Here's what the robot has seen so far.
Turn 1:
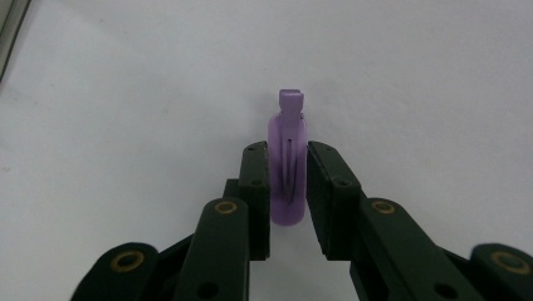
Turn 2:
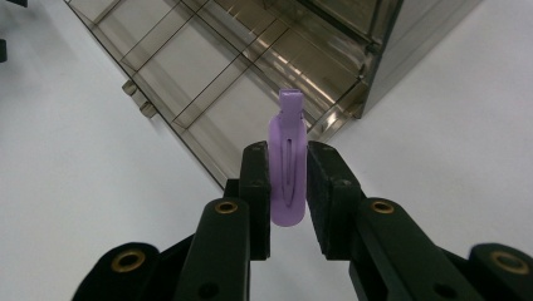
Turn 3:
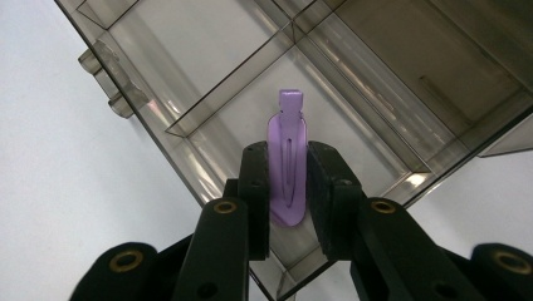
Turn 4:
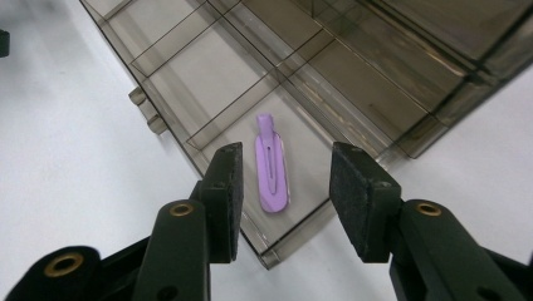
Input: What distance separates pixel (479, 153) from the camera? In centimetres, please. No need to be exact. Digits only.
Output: 14
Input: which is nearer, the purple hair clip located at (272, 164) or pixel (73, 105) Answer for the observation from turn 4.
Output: purple hair clip located at (272, 164)
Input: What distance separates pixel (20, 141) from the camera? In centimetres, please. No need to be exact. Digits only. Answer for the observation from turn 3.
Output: 14
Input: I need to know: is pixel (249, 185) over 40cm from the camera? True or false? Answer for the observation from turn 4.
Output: false
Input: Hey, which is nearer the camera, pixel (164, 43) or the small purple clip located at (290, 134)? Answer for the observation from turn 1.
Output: small purple clip located at (290, 134)
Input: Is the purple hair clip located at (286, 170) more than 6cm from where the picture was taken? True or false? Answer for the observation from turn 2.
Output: true
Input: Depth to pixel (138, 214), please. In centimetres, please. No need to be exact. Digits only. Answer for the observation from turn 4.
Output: 16
